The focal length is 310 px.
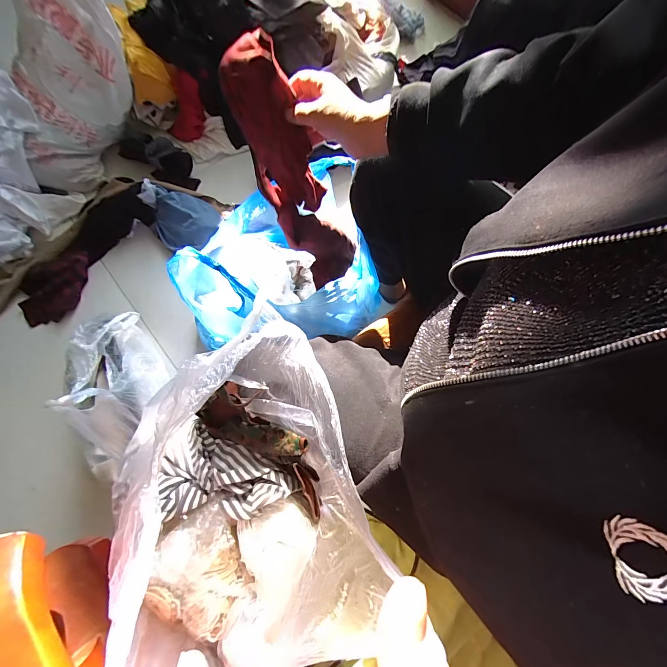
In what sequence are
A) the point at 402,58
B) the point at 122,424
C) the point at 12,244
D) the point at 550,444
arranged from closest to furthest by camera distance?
the point at 550,444 → the point at 122,424 → the point at 12,244 → the point at 402,58

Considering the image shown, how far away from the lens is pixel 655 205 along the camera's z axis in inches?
5.97

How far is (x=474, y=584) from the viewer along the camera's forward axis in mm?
157

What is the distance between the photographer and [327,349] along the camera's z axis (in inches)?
16.63

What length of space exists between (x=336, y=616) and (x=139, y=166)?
1405 millimetres

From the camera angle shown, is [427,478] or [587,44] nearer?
[427,478]

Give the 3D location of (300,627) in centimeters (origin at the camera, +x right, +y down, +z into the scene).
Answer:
(-1.7, 15.4, 15.6)

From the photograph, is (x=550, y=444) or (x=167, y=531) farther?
(x=167, y=531)

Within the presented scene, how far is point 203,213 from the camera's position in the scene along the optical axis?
3.299 ft

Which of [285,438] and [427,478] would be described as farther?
[285,438]

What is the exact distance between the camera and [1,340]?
2.986 ft

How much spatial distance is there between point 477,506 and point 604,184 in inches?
8.36

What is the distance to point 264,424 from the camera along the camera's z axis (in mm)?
357

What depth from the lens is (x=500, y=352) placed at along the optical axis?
0.208 meters

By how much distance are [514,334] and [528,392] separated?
1.93 inches

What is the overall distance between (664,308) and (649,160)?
0.326 feet

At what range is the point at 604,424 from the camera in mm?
138

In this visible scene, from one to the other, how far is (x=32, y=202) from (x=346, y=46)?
1112 mm

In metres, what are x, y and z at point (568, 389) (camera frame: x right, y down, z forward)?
(0.119, 0.029, 0.153)

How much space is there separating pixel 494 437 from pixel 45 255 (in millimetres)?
1274

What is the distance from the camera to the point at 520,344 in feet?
0.648

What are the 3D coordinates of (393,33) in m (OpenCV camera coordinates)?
(0.231, -1.117, 1.229)

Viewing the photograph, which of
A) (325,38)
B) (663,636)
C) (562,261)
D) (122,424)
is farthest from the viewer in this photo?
(325,38)
